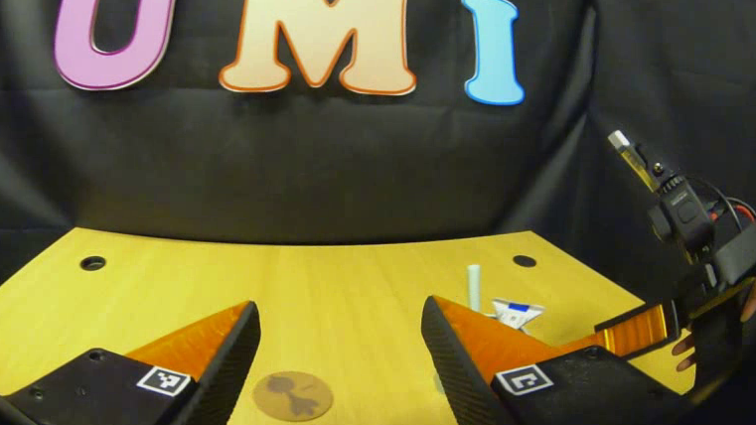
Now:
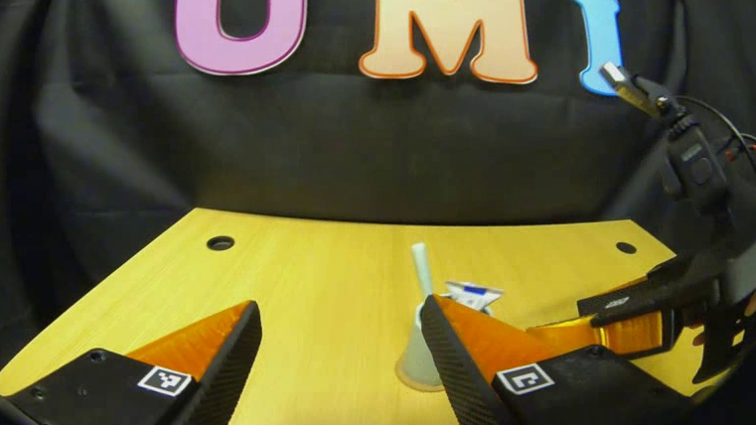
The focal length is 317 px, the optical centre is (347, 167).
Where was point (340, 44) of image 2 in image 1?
[203, 56]
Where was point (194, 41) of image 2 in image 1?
[68, 54]
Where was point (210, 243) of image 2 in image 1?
[83, 264]
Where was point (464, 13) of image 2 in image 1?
[337, 22]
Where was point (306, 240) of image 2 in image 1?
[173, 263]
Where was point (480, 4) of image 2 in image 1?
[356, 12]
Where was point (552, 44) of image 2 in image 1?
[436, 53]
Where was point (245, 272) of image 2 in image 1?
[115, 293]
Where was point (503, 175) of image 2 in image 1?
[379, 190]
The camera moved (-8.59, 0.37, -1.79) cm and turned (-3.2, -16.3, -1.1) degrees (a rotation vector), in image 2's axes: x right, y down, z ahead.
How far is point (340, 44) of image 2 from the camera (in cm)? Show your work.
Match in image 1: (203, 56)
Lens distortion: too large to triangulate
Depth ≈ 51.4 cm
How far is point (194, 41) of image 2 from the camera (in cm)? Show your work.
Match in image 1: (68, 54)
Lens distortion: too large to triangulate
Depth ≈ 50.1 cm
